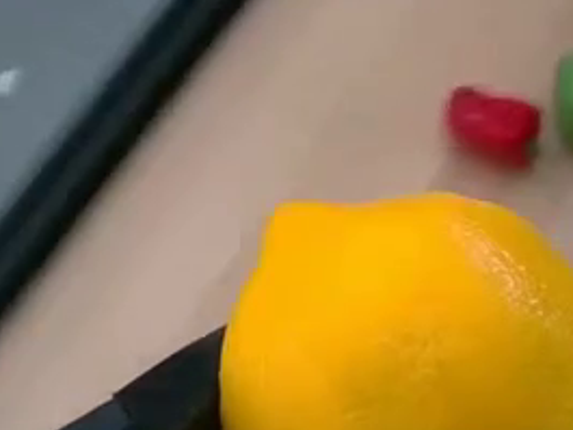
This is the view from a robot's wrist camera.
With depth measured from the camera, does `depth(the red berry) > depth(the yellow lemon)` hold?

yes

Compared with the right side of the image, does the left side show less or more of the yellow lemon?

less

